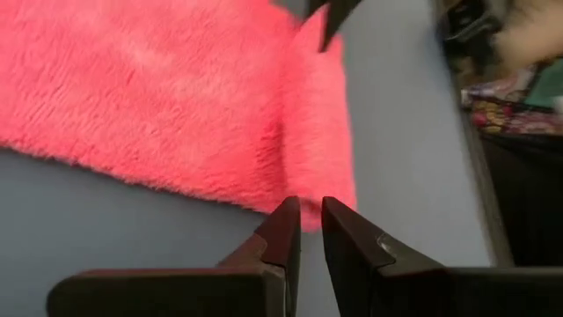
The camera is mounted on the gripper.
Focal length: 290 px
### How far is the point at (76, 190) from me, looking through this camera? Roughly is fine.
12 centimetres

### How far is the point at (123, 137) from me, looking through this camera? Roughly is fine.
14 centimetres

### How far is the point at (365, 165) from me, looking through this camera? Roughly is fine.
20 centimetres

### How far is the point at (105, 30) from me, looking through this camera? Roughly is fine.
15 centimetres

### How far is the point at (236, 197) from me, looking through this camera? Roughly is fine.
15 centimetres

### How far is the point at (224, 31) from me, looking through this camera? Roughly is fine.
18 centimetres

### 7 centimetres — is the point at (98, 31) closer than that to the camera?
no

